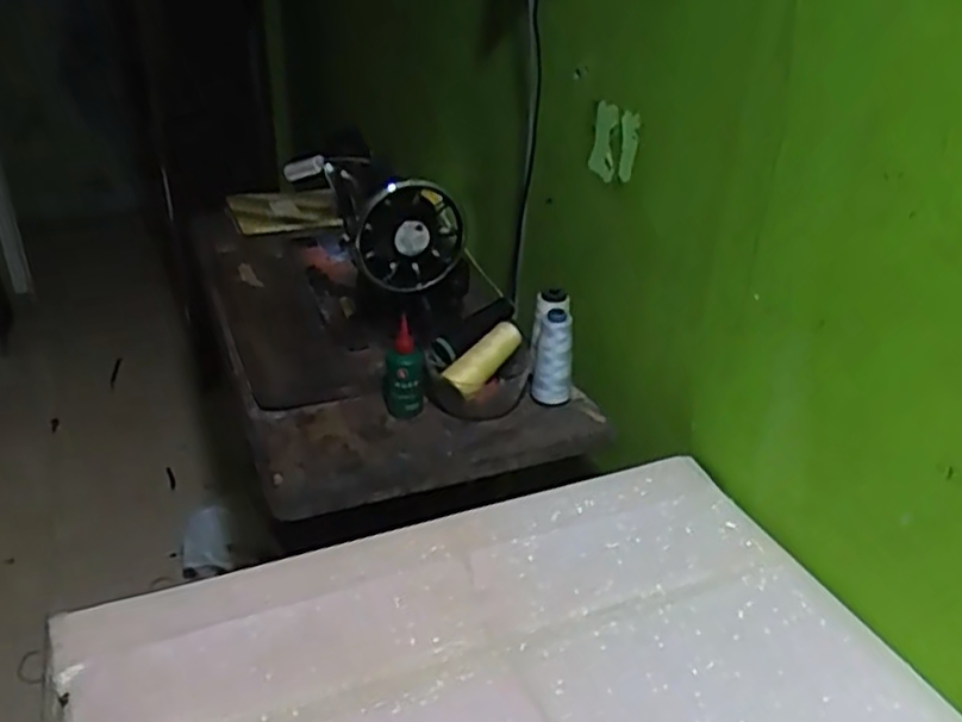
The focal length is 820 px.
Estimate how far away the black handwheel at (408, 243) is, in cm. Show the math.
Endpoints: (408, 179), (408, 293)
Physical size ≈ 13.5 cm
Size in the image = 293 − 179 = 114 px
Distance = focal length × physical size / size in the image = 820 × 13.5 / 114 = 97.1 cm
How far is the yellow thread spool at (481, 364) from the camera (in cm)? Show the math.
Endpoints: (454, 387), (516, 326)
Physical size ≈ 10.0 cm
Size in the image = √((516 − 454)² + (387 − 326)²) = 87 px
Distance = focal length × physical size / size in the image = 820 × 10.0 / 87 = 94.3 cm
